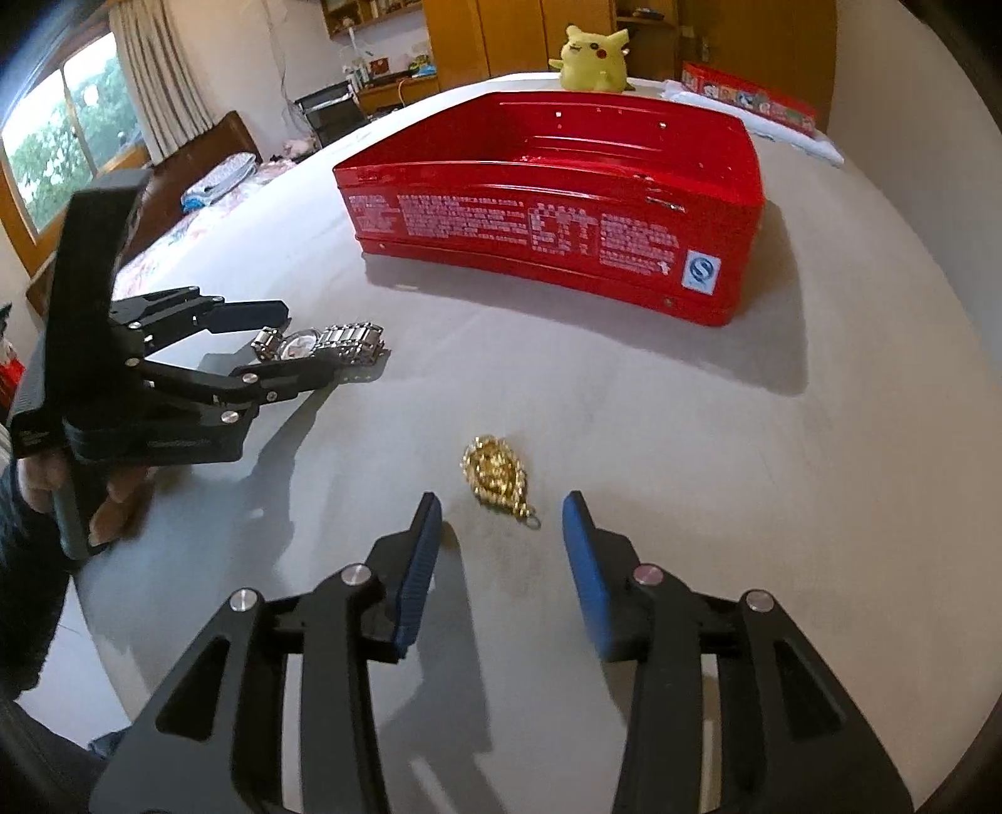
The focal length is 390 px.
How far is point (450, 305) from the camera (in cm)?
19.5
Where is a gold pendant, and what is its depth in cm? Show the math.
Location: (498, 476)
Opposite edges: (476, 438), (521, 522)
Apparent size = √((521 − 476)² + (522 − 438)²) = 95 px
Actual size ≈ 3.5 cm
Depth = focal length × actual size / apparent size = 390 × 3.5 / 95 = 14.4 cm
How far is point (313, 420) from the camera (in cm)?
16.3
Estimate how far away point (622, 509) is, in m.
0.12
